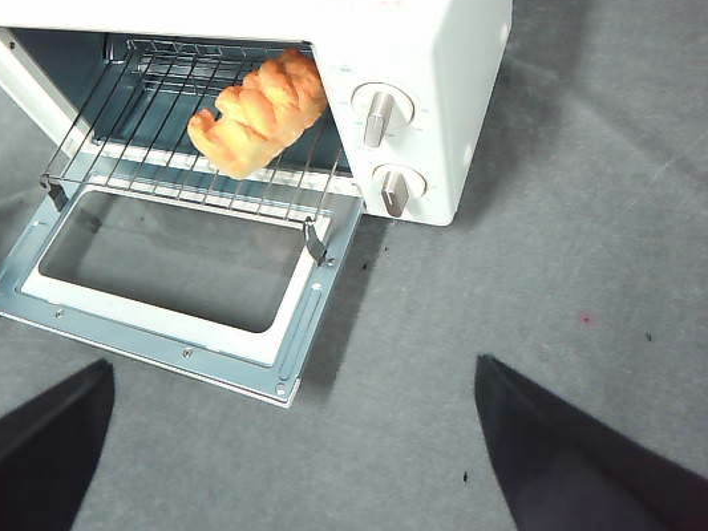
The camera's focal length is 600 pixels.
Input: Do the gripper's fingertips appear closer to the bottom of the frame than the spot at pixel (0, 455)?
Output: No
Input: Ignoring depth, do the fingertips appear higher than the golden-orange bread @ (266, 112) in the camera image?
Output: No
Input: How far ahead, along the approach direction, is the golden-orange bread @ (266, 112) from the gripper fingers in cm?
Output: Roughly 30.4 cm
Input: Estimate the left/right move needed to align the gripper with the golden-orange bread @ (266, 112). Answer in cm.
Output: 1.9 cm to the left
